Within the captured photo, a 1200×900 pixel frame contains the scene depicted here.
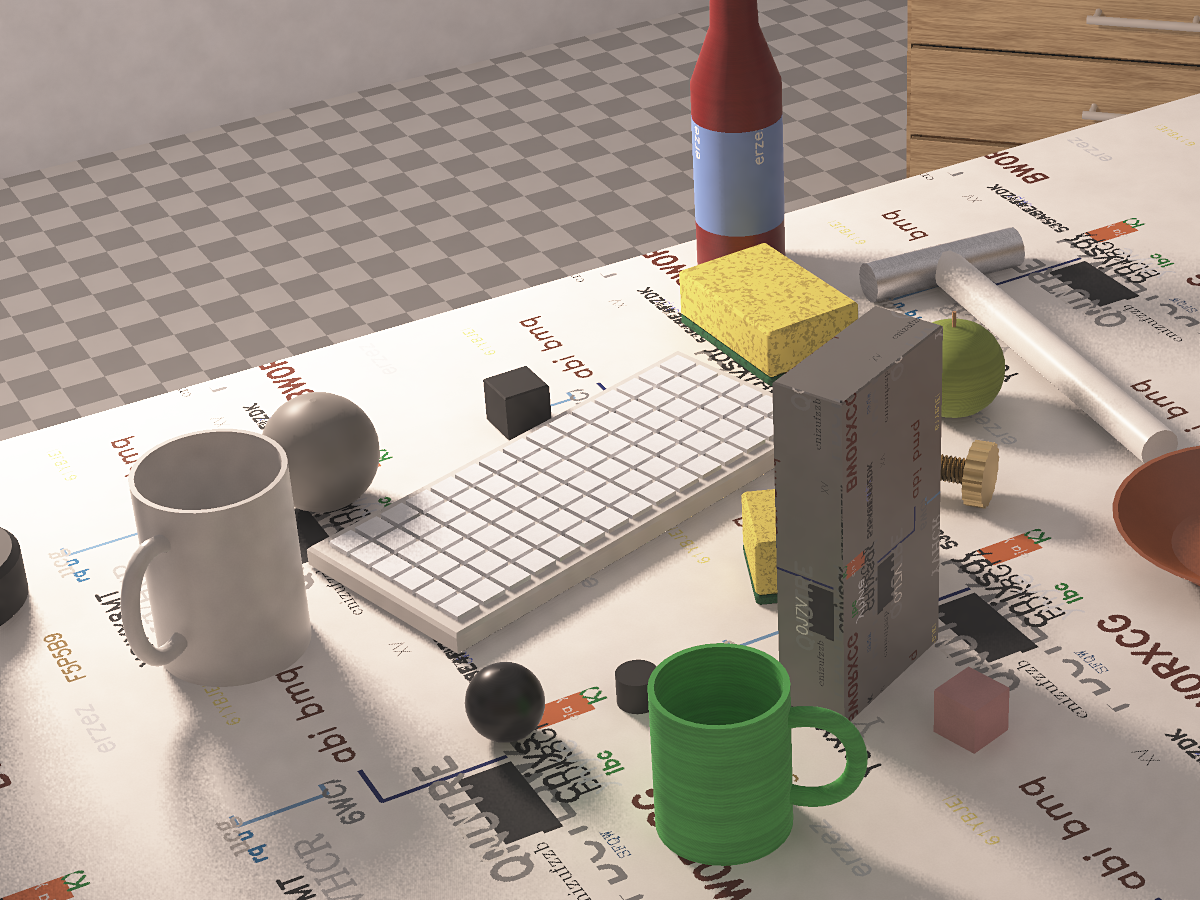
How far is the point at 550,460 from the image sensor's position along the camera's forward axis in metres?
1.530

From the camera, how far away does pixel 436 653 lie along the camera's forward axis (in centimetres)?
139.9

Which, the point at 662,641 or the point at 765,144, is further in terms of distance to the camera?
the point at 765,144

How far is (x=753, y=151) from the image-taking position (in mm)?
1682

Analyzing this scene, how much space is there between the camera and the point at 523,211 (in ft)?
11.959

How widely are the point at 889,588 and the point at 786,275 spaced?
0.393 metres

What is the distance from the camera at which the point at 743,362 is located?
164.1 centimetres

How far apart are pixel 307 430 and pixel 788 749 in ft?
1.291

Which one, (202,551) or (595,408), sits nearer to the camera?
(202,551)

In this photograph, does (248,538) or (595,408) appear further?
(595,408)

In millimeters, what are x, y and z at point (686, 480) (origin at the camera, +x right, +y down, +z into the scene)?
(50, 18, 1503)

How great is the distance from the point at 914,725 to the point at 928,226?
56.4 centimetres

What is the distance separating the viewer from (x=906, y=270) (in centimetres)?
169.9

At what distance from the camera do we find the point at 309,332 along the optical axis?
3.376 metres

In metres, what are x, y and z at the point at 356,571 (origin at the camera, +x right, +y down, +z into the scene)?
(-0.136, 0.068, 1.446)

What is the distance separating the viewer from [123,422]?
163.0 cm

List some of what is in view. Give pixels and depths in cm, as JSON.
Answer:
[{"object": "keyboard", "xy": [557, 501], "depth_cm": 149.1}, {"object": "ball", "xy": [505, 702], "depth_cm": 130.4}]

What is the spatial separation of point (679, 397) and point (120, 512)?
1.133 feet
